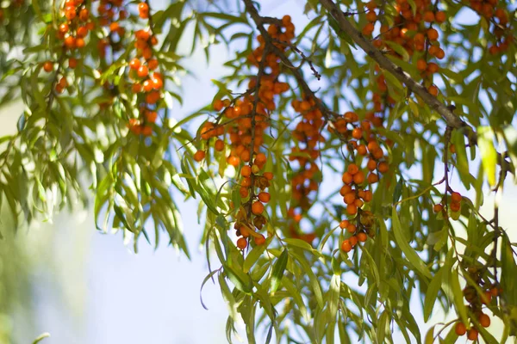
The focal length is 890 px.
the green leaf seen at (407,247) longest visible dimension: 5 centimeters
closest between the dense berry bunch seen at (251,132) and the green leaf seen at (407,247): The green leaf
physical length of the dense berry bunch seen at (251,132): 17 centimeters
